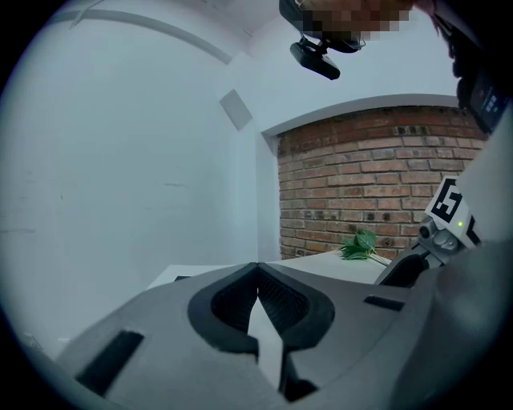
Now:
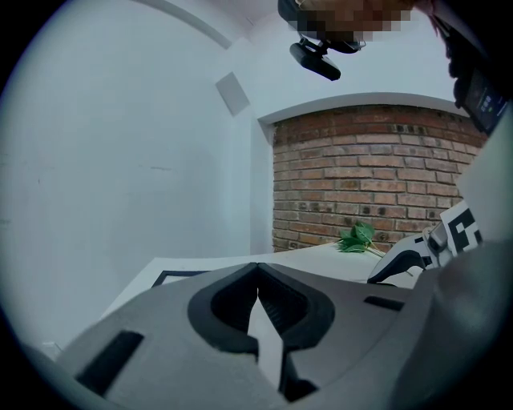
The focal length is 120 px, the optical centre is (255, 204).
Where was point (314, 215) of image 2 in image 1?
[319, 222]
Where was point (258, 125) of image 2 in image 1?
[262, 138]
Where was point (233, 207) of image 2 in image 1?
[241, 217]
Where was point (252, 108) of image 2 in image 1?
[255, 122]
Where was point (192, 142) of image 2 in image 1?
[201, 159]
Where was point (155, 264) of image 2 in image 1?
[169, 271]
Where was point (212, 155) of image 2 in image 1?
[220, 169]
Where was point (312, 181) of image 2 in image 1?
[316, 189]
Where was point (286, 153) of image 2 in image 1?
[290, 163]
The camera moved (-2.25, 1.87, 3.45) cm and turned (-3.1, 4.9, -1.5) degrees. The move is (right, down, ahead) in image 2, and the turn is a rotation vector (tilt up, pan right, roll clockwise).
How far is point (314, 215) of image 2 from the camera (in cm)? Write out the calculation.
In image 1: (319, 222)
Lens distortion: small
Corrected for the turn = (319, 222) rotated by (3.1, -4.9, 1.5) degrees = (306, 216)
Shift in x = 306 − 314 = -8 px, too small to triangulate
Depth ≈ 60.1 cm
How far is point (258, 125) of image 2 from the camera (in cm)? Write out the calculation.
In image 1: (262, 138)
Lens distortion: too large to triangulate
Depth ≈ 62.9 cm
